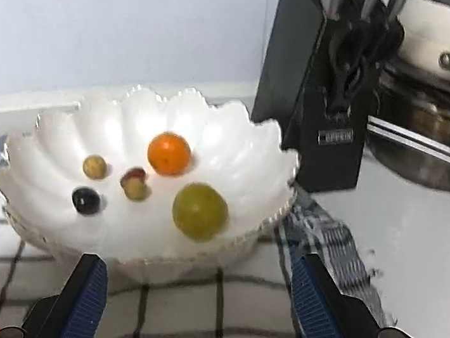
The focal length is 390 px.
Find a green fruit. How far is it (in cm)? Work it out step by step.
Position in the image: (199, 211)
Edges: (179, 192), (220, 233)
Span in the image = sqrt((220 - 179)**2 + (233 - 192)**2) = 58 px
Physical span ~ 5.0 cm
Depth = focal length * physical span / span in the image = 390 * 5.0 / 58 = 33.6 cm
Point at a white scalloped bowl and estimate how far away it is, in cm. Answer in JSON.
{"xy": [42, 157], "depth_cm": 39.8}
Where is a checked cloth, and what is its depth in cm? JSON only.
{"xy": [194, 328], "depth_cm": 27.2}
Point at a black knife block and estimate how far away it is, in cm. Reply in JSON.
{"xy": [321, 99], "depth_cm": 37.6}
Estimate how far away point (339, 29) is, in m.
0.300
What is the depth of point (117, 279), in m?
0.309
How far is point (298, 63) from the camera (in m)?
0.368
